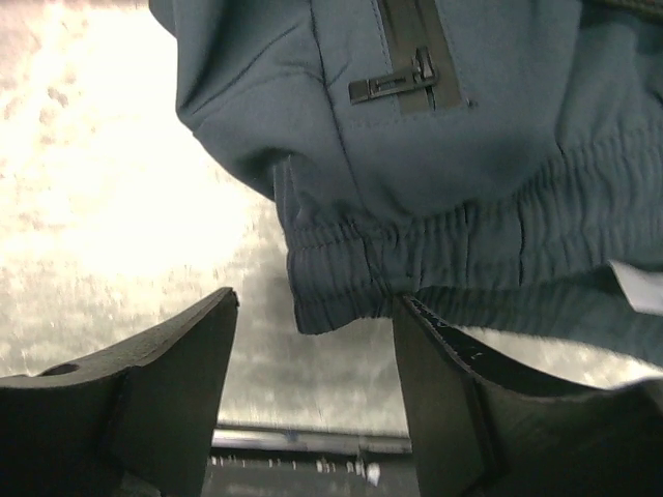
- side offset from the gripper to the small pale label near [640, 285] (millimeters; positive means right): 134
- fingers to the small pale label near [640, 285] forward along the approach axis (millimeters): 15
